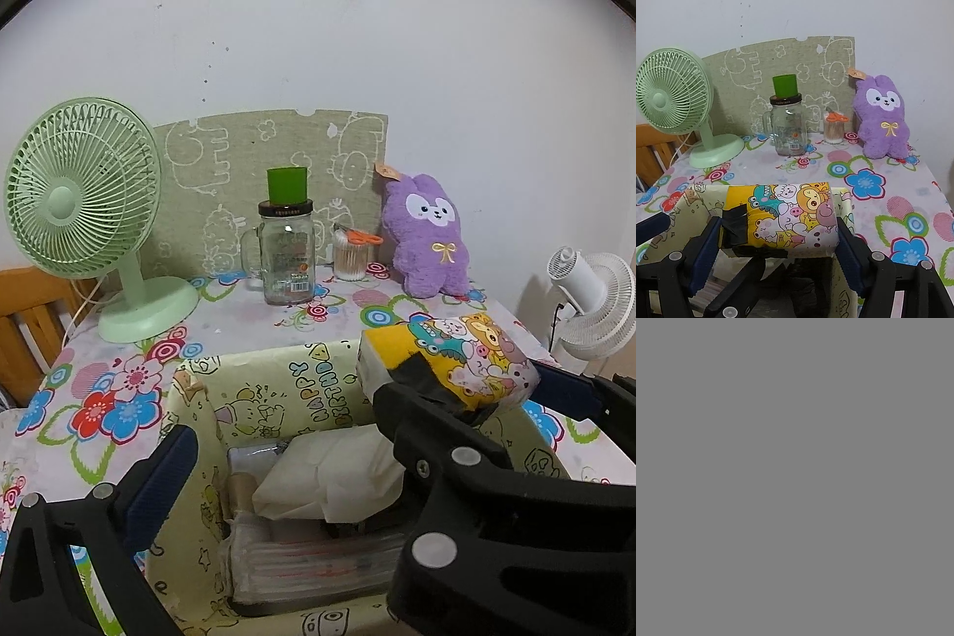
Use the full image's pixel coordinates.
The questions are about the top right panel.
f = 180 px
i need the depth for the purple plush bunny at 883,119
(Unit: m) 0.373 m
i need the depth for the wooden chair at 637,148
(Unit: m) 0.640 m
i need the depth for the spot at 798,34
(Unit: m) 0.404 m
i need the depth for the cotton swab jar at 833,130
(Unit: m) 0.456 m
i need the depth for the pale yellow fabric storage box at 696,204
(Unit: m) 0.203 m
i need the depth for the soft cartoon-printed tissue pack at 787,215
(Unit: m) 0.107 m
